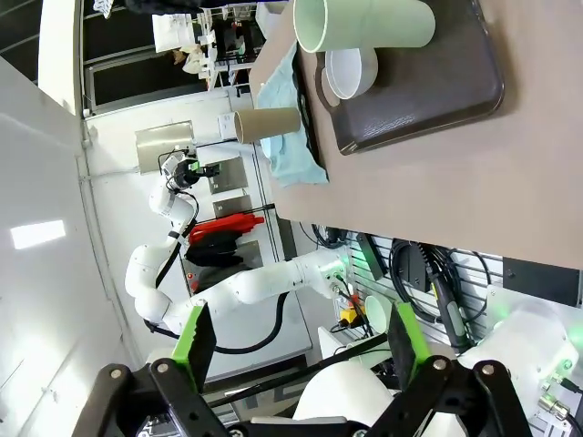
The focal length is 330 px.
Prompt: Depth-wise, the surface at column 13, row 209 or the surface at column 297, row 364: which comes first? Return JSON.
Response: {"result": "surface at column 13, row 209"}

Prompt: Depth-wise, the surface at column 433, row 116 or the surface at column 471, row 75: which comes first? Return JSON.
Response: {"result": "surface at column 471, row 75"}

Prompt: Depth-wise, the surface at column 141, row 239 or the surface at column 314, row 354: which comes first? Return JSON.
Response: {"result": "surface at column 141, row 239"}

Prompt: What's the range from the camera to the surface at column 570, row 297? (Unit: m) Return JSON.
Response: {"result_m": 0.36}

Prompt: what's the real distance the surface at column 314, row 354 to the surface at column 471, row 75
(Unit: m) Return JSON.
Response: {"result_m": 4.81}

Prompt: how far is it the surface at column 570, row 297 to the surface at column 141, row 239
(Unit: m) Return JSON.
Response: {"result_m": 4.42}

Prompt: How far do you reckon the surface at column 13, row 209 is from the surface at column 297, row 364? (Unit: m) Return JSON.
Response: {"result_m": 4.55}

